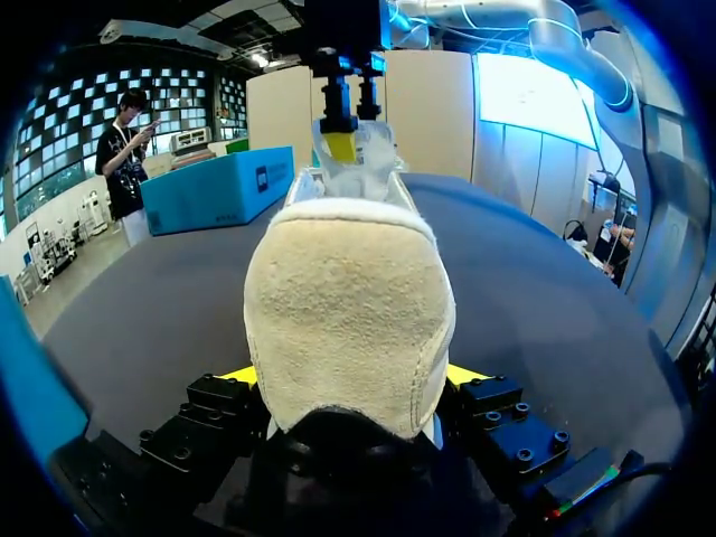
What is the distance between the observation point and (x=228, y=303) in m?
0.21

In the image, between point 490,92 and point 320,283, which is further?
point 490,92

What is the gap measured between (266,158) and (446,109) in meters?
1.95

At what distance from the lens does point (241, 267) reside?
0.27 m

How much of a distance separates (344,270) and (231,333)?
167mm

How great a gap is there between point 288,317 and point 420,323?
34 millimetres

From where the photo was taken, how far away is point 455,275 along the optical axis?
0.806 ft

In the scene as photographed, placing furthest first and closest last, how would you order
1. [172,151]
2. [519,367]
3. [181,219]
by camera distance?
[172,151] > [181,219] > [519,367]

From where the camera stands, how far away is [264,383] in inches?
2.40

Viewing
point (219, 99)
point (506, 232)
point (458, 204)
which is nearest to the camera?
point (506, 232)

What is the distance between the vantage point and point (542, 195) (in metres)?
1.82

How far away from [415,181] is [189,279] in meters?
0.72

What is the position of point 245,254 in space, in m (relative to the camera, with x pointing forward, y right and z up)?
(0.303, -0.154, 0.027)

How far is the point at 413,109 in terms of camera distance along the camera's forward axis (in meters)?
1.72

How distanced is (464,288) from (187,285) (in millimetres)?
320

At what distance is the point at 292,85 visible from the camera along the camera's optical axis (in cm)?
183.7

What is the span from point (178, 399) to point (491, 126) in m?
2.34

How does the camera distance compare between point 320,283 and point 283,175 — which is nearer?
point 320,283

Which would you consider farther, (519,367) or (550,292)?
(550,292)

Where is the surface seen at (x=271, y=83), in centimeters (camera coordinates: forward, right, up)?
(183.5, -92.7, 208.3)

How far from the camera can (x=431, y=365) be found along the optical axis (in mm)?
60

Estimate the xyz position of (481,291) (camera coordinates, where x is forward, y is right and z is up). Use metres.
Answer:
(0.218, 0.128, -0.018)

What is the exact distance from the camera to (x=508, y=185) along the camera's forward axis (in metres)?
1.87
